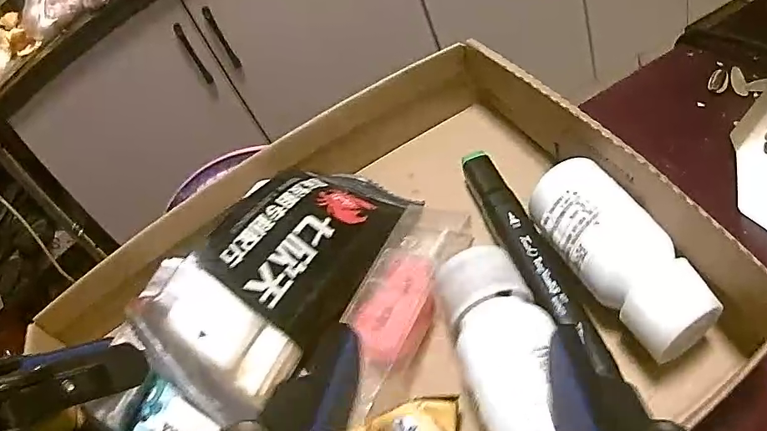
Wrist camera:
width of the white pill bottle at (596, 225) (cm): 3.3
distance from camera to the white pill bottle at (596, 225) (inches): 6.8
